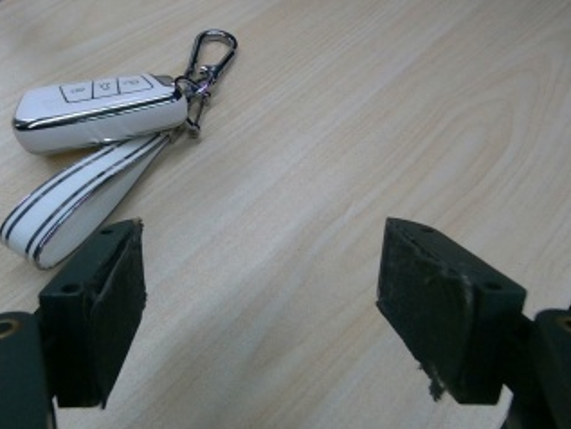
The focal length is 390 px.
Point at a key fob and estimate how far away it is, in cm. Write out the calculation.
Pixel: (107, 110)
Edges: (15, 126), (183, 95)
Apparent size = sqrt((183 - 15)^2 + (126 - 95)^2) = 171 px
Physical size ≈ 6.5 cm
Depth = focal length * physical size / apparent size = 390 * 6.5 / 171 = 14.8 cm
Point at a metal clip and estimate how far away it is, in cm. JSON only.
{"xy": [199, 78], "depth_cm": 18.8}
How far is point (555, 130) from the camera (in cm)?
18.1
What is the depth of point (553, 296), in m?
0.141
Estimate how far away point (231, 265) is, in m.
0.144
